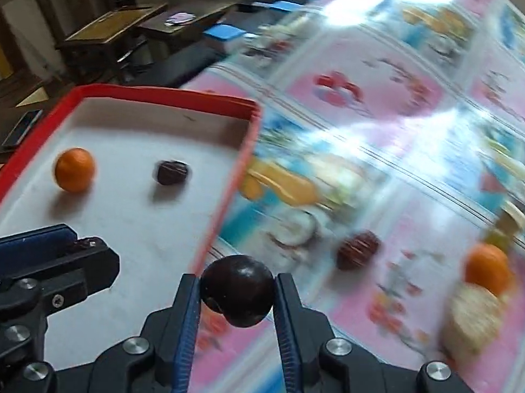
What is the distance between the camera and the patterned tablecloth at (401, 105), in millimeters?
I'd say 280 mm.
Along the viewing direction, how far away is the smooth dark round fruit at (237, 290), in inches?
About 4.4 in.
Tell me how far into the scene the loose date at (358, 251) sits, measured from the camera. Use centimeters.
Roughly 18.6 cm from the viewpoint.
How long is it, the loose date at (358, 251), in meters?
I'd guess 0.031 m.
